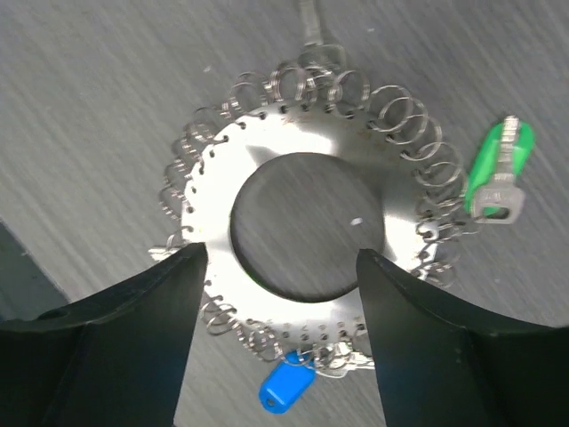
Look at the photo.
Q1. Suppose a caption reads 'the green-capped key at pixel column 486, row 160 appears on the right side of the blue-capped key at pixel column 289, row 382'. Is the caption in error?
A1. No

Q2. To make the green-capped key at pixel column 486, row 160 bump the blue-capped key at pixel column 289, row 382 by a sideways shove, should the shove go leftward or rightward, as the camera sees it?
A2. Leftward

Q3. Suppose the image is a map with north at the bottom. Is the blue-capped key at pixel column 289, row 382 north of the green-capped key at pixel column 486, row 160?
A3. Yes

